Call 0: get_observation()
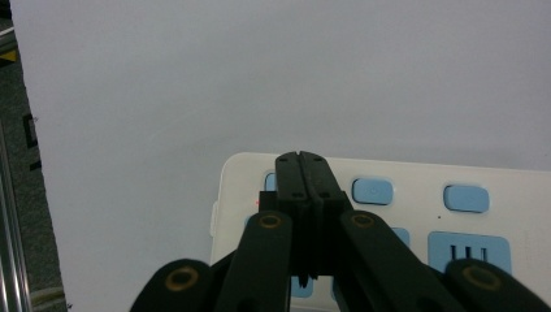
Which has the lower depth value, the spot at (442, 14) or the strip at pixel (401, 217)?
the strip at pixel (401, 217)
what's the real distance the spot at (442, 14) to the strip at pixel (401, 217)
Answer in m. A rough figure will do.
around 0.14 meters
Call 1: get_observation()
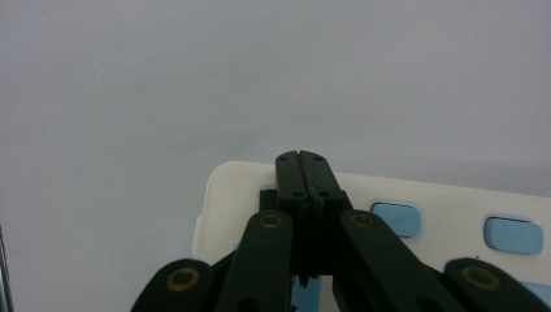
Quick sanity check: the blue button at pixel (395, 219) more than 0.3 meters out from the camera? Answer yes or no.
no
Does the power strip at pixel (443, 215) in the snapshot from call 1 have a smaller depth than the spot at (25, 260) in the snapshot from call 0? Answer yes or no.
yes
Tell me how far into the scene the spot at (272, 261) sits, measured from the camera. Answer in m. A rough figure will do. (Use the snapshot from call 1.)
around 0.06 meters
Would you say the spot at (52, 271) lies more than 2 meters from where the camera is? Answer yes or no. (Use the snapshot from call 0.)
no
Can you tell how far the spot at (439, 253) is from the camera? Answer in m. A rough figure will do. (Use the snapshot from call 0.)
around 0.12 meters
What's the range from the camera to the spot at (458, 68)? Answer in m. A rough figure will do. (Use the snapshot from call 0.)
around 0.17 meters
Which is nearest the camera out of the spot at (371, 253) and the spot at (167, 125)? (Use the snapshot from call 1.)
the spot at (371, 253)
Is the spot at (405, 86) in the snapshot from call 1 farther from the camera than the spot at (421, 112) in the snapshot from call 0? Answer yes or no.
no
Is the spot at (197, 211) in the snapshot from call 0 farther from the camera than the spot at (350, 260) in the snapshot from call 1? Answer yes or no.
yes
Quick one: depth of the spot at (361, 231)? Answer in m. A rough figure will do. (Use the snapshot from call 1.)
around 0.07 meters
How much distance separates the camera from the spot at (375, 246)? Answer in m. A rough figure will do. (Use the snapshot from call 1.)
around 0.06 meters
